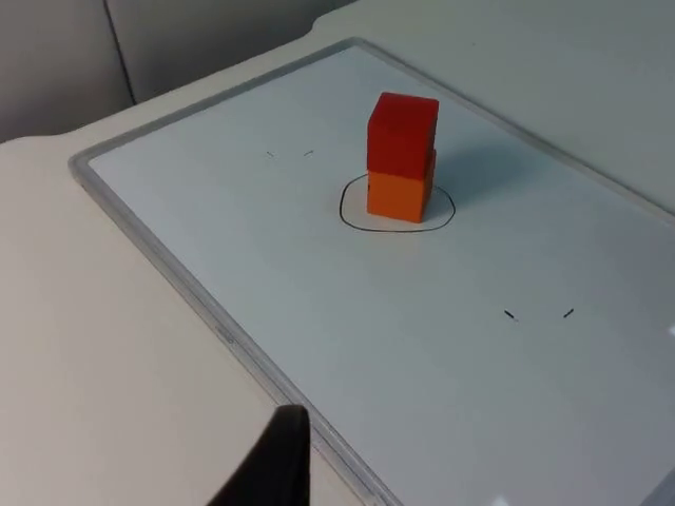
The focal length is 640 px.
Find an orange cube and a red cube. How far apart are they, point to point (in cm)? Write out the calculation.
Orange cube: pixel (400, 195), depth: about 57.0 cm
Red cube: pixel (402, 135), depth: about 52.6 cm
Gap across the image: about 4.4 cm
Depth gap = 57.0 - 52.6 = 4.4 cm
Total distance = sqrt(gap across the image^2 + depth gap^2) = sqrt(4.4^2 + 4.4^2) = 6.2 cm
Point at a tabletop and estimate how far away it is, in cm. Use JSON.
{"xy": [95, 348], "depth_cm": 50.7}
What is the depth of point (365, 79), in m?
0.76
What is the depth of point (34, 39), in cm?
70.6
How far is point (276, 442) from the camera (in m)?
0.10
